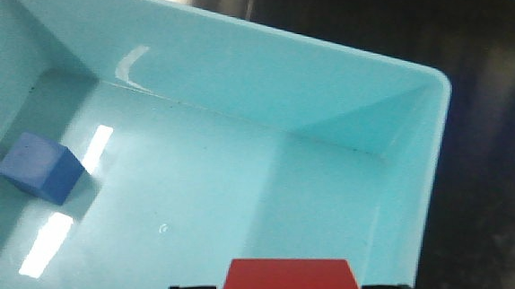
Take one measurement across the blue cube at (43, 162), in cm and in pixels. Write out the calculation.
Real size ≈ 4.1 cm
Endpoints: (25, 191), (56, 143)
Size in the image = √((56 − 25)² + (191 − 143)²) = 57 px
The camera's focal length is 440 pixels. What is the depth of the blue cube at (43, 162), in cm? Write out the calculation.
Depth = focal length × real size ÷ size in the image = 440 × 4.1 ÷ 57 = 31.6 cm
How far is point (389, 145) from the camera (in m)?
0.345
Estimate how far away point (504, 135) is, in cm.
38.4
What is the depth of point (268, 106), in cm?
34.0
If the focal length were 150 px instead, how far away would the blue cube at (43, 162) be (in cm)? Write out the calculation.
Depth = focal length × real size ÷ size in the image = 150 × 4.1 ÷ 57 = 10.8 cm
